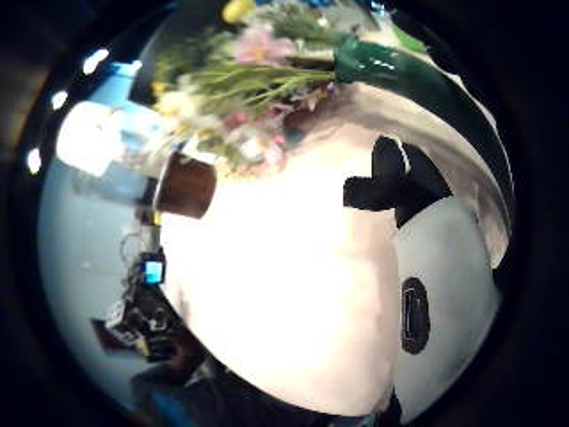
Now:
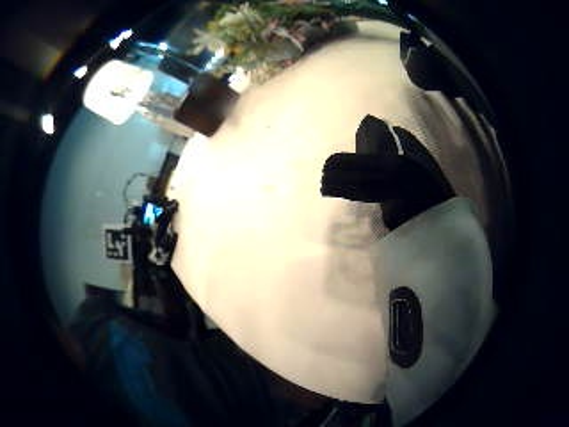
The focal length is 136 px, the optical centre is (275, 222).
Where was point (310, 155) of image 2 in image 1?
[298, 351]
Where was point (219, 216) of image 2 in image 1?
[235, 336]
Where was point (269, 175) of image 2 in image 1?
[272, 343]
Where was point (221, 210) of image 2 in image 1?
[236, 333]
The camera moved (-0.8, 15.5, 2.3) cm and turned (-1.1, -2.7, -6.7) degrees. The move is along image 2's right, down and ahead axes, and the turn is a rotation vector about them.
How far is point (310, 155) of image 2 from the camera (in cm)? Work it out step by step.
In image 1: (298, 351)
Lens distortion: too large to triangulate
Estimated depth ≈ 7.2 cm
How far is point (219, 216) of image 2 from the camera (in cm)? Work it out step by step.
In image 1: (235, 336)
Lens distortion: too large to triangulate
Estimated depth ≈ 13.6 cm
